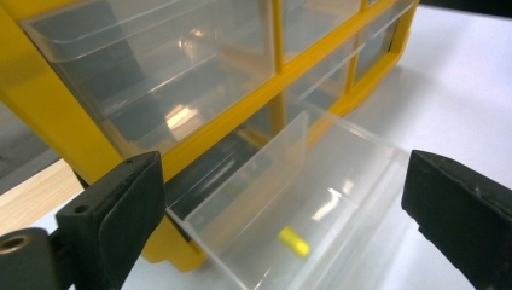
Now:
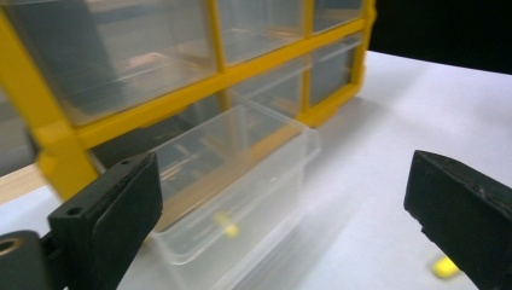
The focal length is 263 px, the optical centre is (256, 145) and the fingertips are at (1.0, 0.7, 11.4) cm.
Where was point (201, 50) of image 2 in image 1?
[253, 44]
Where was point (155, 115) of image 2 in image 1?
[217, 137]
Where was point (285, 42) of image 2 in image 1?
[341, 21]
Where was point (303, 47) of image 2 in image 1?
[358, 23]
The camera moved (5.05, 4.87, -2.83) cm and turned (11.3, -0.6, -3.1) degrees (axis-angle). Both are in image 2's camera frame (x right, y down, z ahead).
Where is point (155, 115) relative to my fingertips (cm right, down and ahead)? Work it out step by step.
Match in image 1: (217, 137)
Lens distortion: small
With the camera's turn undone = (217, 137) rotated by (-11.3, 0.6, 3.1) degrees = (218, 187)
Parallax in y = 187 - 115 = 72 px
Pixels from centre = 187 - 145 = 42 px
Depth = (focal length · move down - pixels from centre · move ahead) / parallax = (263 · 4.87 - 42 · (-2.83)) / 72 = (1280.81 - (-118.86)) / 72 = 1399.67 / 72 = 19.4 cm
Right of the camera = (x - centre x) · depth / focal length = (155 - 256) · 19.4 / 263 = -7.5 cm
Down from the camera = (y - centre y) · depth / focal length = (115 - 145) · 19.4 / 263 = -2.2 cm
From the fingertips = (right, down, depth) - fingertips = (-7.5, -2.2, 19.4) - (1.0, 0.7, 11.4) = (-8.5, -2.9, 8.0) cm
If I closed now, would that point be between the fingertips? no
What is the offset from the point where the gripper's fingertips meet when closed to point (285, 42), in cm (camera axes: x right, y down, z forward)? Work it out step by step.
Match in image 1: (341, 21)
Lens distortion: small
With the camera's turn undone = (341, 21) rotated by (-11.3, 0.6, 3.1) degrees = (343, 84)
Parallax in x = 343 - 285 = 58 px
Pixels from centre = 343 - 256 = 87 px
Depth = (focal length · move right - pixels from centre · move ahead) / parallax = (263 · 5.05 - 87 · (-2.83)) / 58 = (1328.15 - (-246.21)) / 58 = 1574.36 / 58 = 27.1 cm
Right of the camera = (x - centre x) · depth / focal length = (285 - 256) · 27.1 / 263 = 3.0 cm
Down from the camera = (y - centre y) · depth / focal length = (42 - 145) · 27.1 / 263 = -10.6 cm
From the fingertips = (right, down, depth) - fingertips = (3.0, -10.6, 27.1) - (1.0, 0.7, 11.4) = (2.0, -11.3, 15.7) cm
If I closed now, would that point be between the fingertips? no
